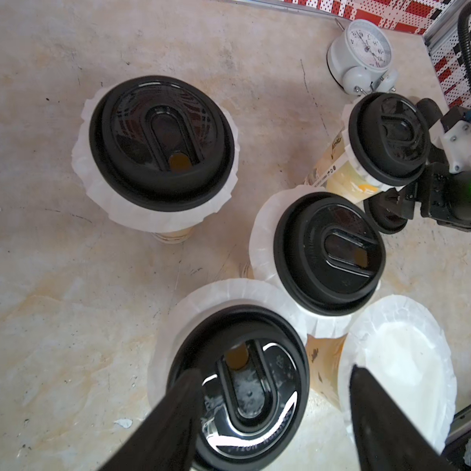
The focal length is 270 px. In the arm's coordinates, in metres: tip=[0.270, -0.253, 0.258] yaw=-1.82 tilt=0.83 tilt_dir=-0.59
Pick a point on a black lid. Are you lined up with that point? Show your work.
Black lid: at (162, 141)
Where the gripper would land if it went straight down: (235, 359)
Offset right in the picture ≈ -0.053 m
Offset up in the picture ≈ 0.120 m
Picture right, in the arm's axes = (cos(yaw), sin(yaw)) = (cos(-1.82), sin(-1.82)) = (-0.247, -0.969)
Picture up, in the arm's axes = (-sin(yaw), cos(yaw)) = (0.969, -0.247)
Move = offset right * picture right + offset up * picture up = -0.053 * (-0.247, -0.969) + 0.120 * (0.969, -0.247) = (0.129, 0.022) m
Target = tip + move = (0.270, -0.253) + (0.129, 0.022) = (0.399, -0.231) m
Distance to move = sqrt(0.129^2 + 0.022^2) = 0.131 m
Lined up (within 0.02 m)? 0.131 >= 0.02, so no
